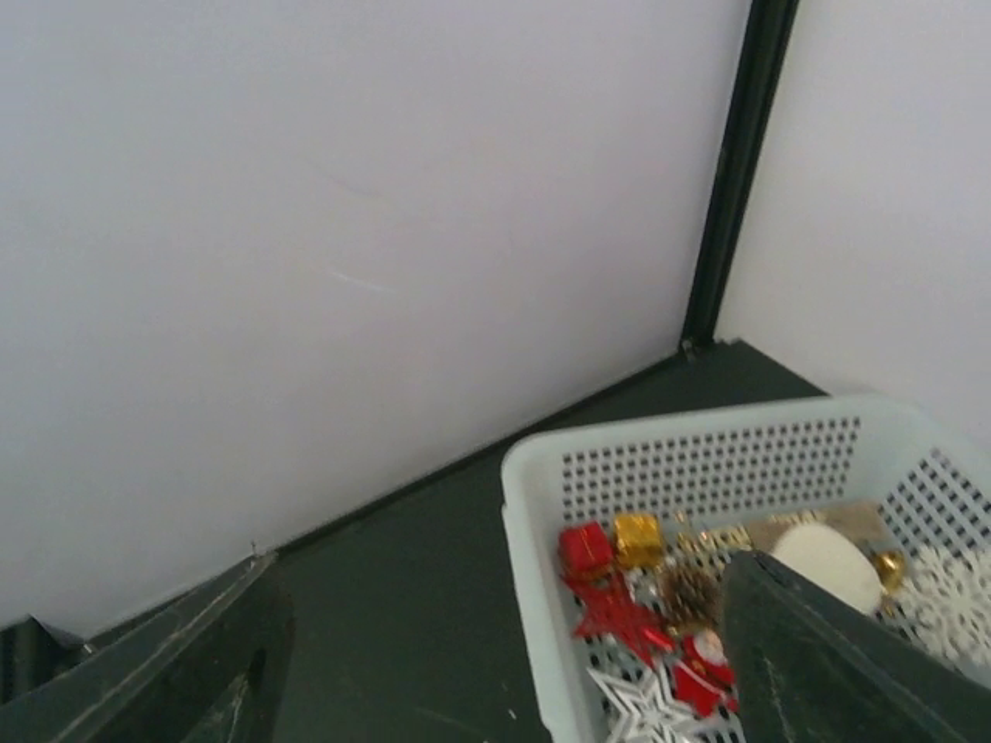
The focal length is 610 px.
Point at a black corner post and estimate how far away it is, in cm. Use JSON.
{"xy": [731, 205], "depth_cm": 63.2}
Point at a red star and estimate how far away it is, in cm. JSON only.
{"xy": [613, 615], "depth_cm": 43.6}
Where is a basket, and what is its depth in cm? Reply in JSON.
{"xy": [731, 465], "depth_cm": 49.1}
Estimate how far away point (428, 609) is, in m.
0.472
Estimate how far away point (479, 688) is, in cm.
42.5
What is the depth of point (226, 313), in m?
0.418
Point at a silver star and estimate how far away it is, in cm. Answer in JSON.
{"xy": [652, 715], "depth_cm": 39.0}
